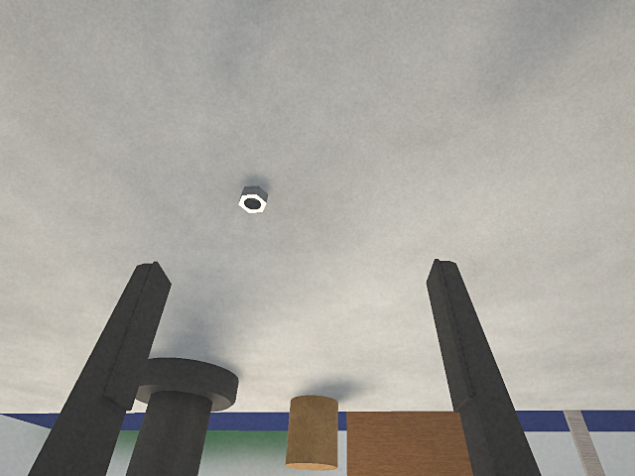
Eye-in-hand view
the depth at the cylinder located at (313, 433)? 33.1 centimetres
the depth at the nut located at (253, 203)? 14.3 centimetres
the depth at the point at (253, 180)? 13.6 centimetres
